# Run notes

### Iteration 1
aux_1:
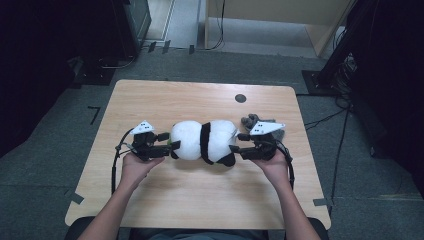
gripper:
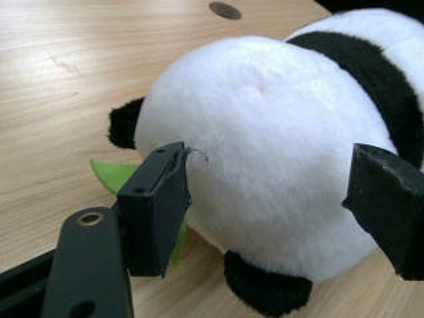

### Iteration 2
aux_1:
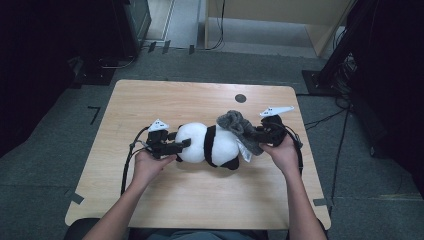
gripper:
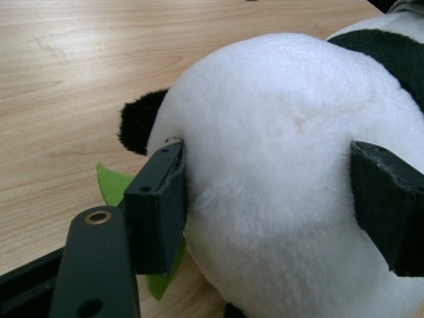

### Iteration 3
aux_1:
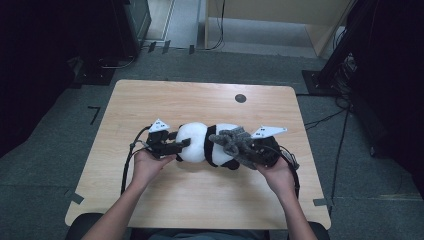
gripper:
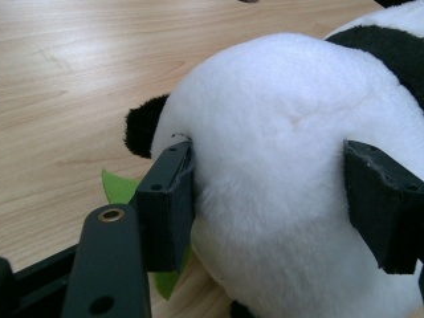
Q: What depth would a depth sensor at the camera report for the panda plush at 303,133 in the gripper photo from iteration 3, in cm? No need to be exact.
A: ~9 centimetres
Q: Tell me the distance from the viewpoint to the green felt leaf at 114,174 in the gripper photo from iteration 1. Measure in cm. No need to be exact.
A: ~19 centimetres
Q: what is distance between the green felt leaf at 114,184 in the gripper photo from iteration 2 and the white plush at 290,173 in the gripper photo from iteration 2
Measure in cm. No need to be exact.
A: ~9 centimetres
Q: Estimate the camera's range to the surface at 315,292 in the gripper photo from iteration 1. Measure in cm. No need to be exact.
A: ~18 centimetres
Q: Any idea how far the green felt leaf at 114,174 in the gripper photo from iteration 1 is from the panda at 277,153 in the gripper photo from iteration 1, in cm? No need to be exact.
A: ~11 centimetres
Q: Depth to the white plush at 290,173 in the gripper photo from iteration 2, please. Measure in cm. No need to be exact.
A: ~10 centimetres
